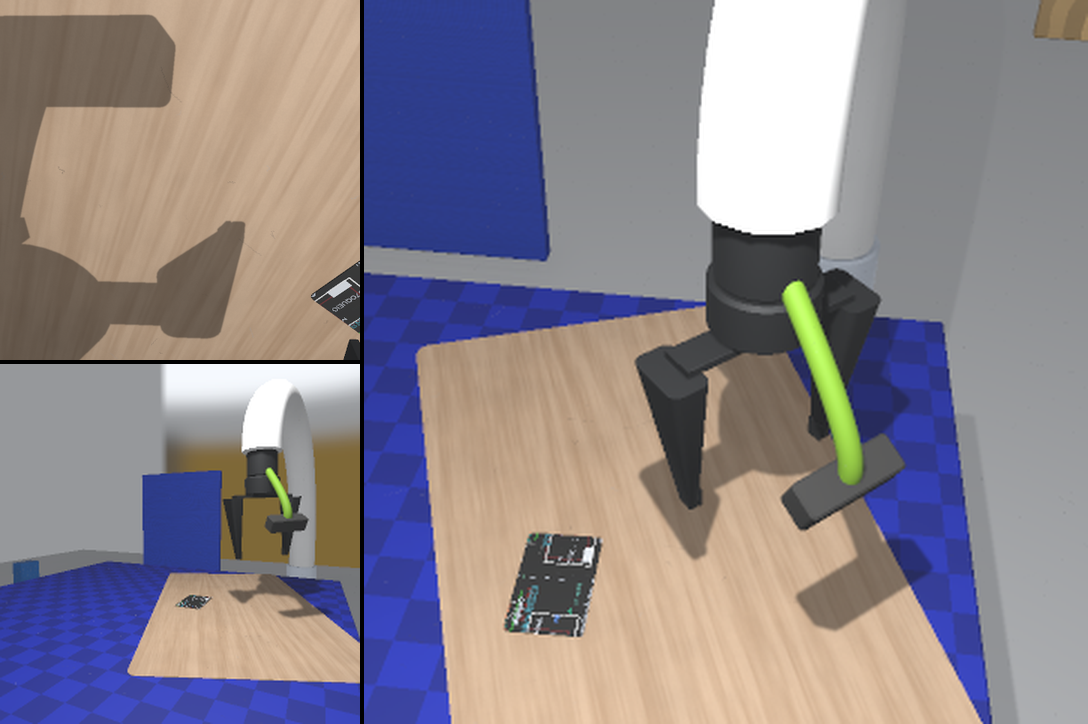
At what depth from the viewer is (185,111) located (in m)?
0.16

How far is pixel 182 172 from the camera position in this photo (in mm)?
177

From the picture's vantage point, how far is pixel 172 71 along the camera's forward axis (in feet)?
0.50

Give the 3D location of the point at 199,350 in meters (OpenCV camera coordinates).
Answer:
(0.014, 0.122, 0.241)

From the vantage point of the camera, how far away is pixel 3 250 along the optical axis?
214 millimetres

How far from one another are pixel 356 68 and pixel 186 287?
15.5cm

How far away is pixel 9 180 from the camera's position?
7.48 inches

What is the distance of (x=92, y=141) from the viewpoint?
0.17 m

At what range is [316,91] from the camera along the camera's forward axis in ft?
0.49

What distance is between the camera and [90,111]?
16.7 cm

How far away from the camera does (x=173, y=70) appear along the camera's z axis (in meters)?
0.15

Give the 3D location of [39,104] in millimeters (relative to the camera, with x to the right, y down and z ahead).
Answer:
(-68, -37, 168)

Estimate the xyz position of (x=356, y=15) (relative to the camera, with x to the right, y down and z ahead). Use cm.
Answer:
(7.3, -6.8, 13.5)

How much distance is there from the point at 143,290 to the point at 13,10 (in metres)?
0.17
